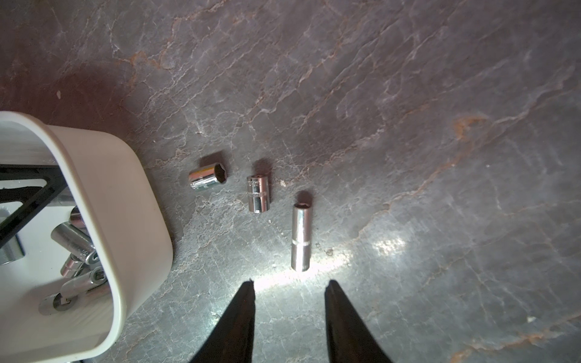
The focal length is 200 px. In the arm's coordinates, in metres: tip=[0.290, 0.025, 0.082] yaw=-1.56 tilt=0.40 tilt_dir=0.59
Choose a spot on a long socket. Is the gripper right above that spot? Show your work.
Long socket: at (300, 237)
Spot straight below the gripper: (306, 239)
Error right in the image ≈ -0.004 m
Error up in the image ≈ 0.001 m
Image right, in the arm's axes = (cos(yaw), sin(yaw)) = (cos(-1.56), sin(-1.56)) = (0.011, -1.000)
Image up, in the arm's axes = (-sin(yaw), cos(yaw)) = (1.000, 0.011)
Move = error right * image right + error up * image up = -0.004 * (0.011, -1.000) + 0.001 * (1.000, 0.011) = (0.001, 0.004) m
New position = tip + move = (0.290, 0.025) + (0.001, 0.004) = (0.291, 0.029) m
Distance to move = sqrt(0.001^2 + 0.004^2) = 0.004 m
Lined up (within 0.02 m)? 0.004 < 0.02, so yes
